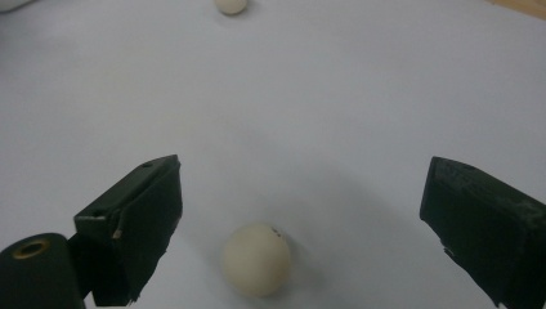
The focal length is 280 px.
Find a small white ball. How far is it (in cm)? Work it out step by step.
Position in the image: (255, 258)
Opposite edges: (222, 260), (291, 260)
Size in the image = 291 - 222 = 69 px
Real size ~ 3.9 cm
Depth = focal length * real size / size in the image = 280 * 3.9 / 69 = 15.8 cm
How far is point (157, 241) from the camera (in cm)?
7.6
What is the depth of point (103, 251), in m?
0.060
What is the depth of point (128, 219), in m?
0.063
